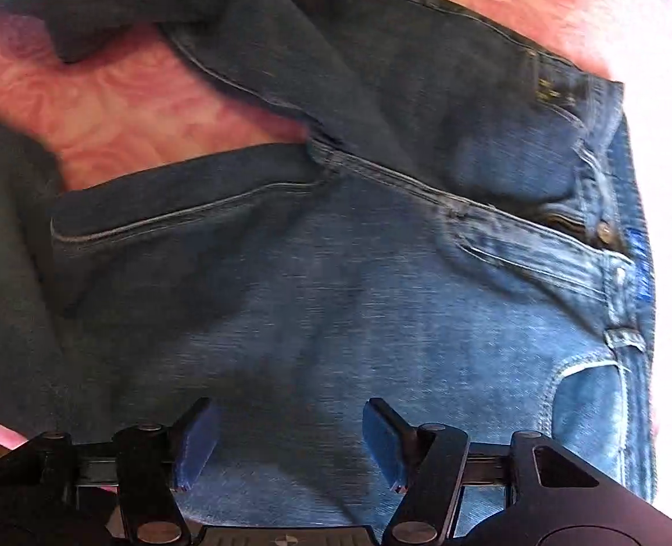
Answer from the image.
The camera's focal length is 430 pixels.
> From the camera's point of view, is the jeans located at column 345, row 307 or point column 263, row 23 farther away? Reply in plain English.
Of point column 263, row 23 and the jeans located at column 345, row 307, the one farther from the camera is point column 263, row 23.
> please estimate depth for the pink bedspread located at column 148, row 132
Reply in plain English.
The z-distance from the camera to the pink bedspread located at column 148, row 132 is 26.7 centimetres.
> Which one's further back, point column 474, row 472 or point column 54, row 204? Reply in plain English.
Of point column 474, row 472 and point column 54, row 204, the more remote from the camera is point column 54, row 204.
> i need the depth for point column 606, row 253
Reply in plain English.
From where the picture was taken, point column 606, row 253 is about 28.3 centimetres away.
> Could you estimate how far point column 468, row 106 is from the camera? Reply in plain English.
The depth of point column 468, row 106 is 31.3 centimetres.
